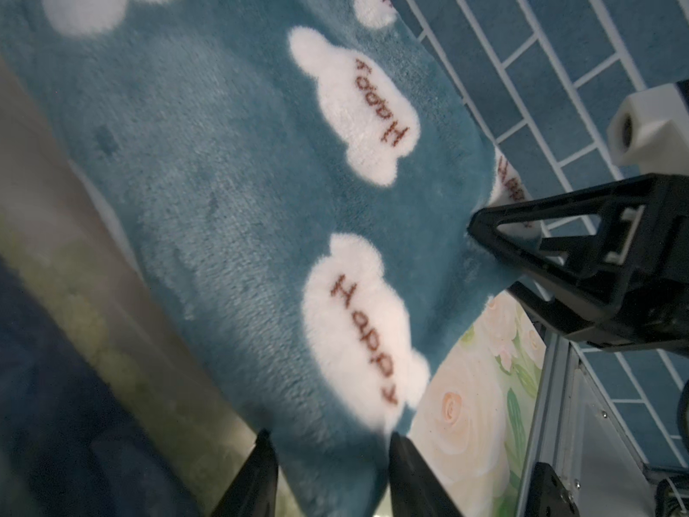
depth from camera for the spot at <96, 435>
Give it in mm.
Approx. 108 millimetres.
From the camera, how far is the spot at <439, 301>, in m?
Approx. 0.145 metres.
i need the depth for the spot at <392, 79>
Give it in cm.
Approx. 15.7 centimetres.
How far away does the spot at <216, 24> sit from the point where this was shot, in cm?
Approx. 10.6 centimetres.
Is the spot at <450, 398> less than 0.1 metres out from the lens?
Nope.
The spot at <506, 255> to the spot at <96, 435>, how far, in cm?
Approx. 20.8 centimetres.
